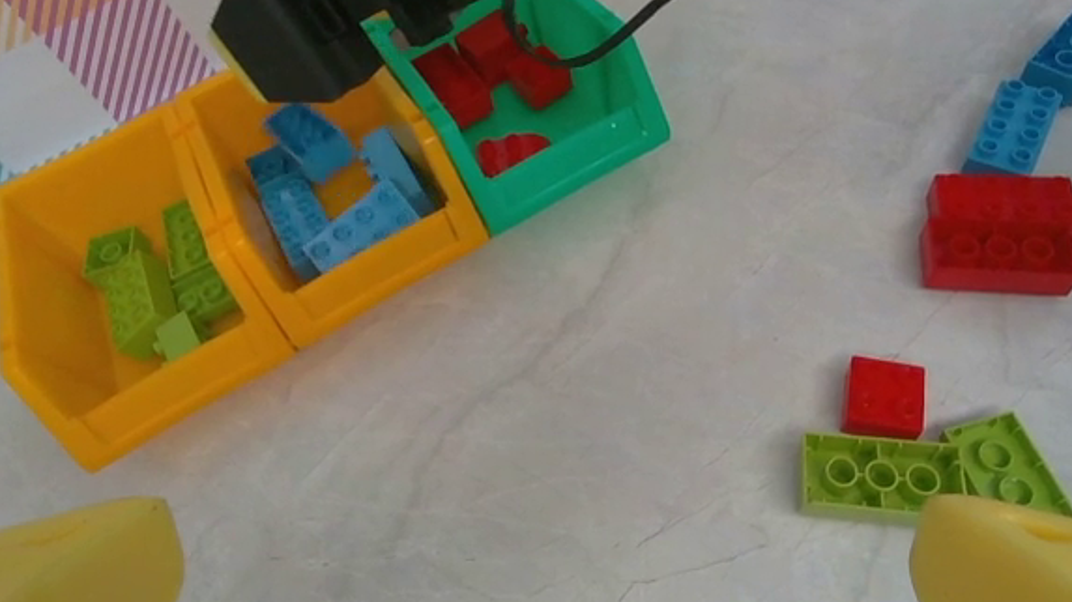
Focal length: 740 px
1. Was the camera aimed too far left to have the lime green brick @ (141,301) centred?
no
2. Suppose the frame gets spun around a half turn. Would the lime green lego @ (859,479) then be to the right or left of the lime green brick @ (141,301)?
left
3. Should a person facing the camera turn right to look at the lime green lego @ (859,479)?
no
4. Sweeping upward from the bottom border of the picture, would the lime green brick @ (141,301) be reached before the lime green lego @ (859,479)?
no
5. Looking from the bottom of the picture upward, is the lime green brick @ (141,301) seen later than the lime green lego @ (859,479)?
yes
